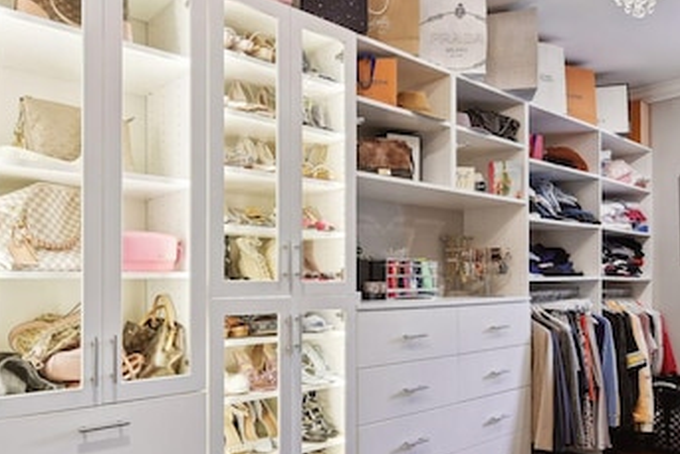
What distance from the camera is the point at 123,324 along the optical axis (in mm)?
1734

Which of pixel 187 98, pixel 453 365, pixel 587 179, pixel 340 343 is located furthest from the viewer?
pixel 587 179

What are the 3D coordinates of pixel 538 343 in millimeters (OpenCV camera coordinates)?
(1113, 667, 3164)

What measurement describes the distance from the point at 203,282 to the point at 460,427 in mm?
1531

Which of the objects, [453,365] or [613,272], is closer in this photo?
[453,365]

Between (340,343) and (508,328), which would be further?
(508,328)

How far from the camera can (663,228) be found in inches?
173

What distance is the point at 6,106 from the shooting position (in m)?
1.69

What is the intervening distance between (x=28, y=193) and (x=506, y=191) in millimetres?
2446

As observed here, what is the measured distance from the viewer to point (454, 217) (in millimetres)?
3486

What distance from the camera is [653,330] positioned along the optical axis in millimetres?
3899

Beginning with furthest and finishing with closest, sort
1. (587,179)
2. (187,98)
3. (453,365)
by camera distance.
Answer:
(587,179) → (453,365) → (187,98)

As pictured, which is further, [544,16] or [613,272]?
[613,272]

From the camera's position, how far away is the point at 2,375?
1.45m

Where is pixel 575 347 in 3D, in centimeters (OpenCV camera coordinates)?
(133, 69, 319)

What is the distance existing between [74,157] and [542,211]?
8.85 feet

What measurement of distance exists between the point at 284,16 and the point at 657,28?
2442mm

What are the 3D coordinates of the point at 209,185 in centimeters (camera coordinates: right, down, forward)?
(-44, -13, 188)

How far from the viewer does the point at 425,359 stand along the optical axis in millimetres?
2509

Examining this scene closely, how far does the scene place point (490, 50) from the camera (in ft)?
10.4

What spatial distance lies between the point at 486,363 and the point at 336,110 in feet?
4.78

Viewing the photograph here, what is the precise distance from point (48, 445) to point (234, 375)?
2.11ft

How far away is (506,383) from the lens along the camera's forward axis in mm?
2942
